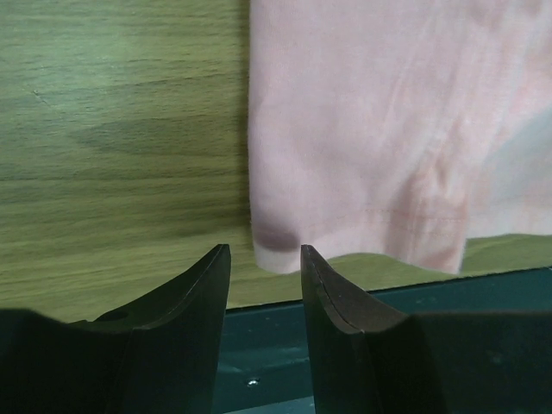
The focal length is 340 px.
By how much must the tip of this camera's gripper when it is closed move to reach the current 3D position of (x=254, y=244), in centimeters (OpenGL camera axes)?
(-0.6, 0.2, -1.7)

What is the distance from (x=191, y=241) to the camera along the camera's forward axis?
0.162 m

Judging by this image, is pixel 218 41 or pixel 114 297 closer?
pixel 218 41

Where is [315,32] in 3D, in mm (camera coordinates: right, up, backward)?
(13, 62, -116)

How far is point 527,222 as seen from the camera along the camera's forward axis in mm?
191

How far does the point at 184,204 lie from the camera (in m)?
0.148

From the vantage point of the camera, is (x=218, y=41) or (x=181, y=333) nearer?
(x=181, y=333)

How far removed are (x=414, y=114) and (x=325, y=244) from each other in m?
0.074

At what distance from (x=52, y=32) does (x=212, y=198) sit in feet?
0.260

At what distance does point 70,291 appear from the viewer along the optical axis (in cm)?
16.5

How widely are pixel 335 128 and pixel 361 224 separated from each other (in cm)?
5.5

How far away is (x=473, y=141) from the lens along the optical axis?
138 mm

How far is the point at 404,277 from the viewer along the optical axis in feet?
0.708

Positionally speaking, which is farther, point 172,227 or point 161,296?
point 172,227

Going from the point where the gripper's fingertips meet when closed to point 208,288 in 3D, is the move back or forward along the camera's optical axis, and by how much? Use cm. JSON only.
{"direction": "back", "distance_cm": 4.7}

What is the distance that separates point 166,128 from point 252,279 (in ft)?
0.317

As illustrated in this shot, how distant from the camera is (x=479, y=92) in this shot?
0.420 feet

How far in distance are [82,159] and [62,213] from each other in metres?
0.028

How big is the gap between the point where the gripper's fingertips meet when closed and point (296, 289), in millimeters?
61

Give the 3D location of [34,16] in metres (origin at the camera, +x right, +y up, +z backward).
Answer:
(-0.071, 0.057, -0.098)

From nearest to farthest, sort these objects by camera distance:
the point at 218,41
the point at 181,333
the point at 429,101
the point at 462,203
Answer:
the point at 181,333
the point at 218,41
the point at 429,101
the point at 462,203

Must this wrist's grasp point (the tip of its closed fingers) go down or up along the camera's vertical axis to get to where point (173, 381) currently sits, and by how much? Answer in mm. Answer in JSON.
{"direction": "down", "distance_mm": 17}

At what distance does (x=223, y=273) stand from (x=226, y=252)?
1.2 cm

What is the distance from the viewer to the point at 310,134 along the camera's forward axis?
13.8cm

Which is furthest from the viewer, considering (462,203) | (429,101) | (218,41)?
(462,203)

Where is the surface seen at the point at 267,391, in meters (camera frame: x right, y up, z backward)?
(-0.008, -0.143, -0.266)

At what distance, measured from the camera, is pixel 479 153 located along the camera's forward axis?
14.1 cm
